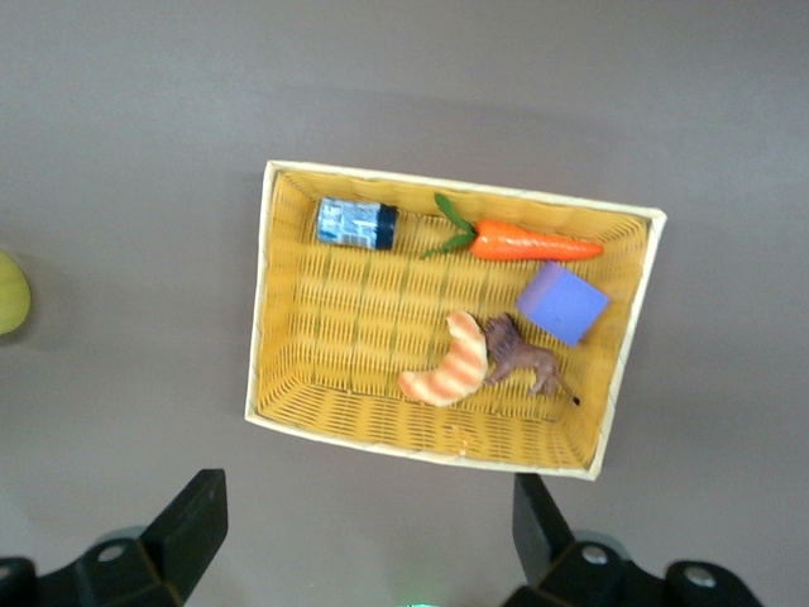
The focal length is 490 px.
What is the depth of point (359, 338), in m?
0.568
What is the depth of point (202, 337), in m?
0.576
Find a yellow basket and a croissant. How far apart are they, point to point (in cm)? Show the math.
Yellow basket: pixel (349, 316), depth ~ 56.3 cm
Croissant: pixel (443, 386), depth ~ 53.9 cm
Gap across the image ~ 13.0 cm
Depth gap = 56.3 - 53.9 = 2.4 cm
Straight-line distance = sqrt(gap across the image**2 + depth gap**2) = sqrt(13.0**2 + 2.4**2) = 13.2 cm
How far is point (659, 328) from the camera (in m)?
0.553
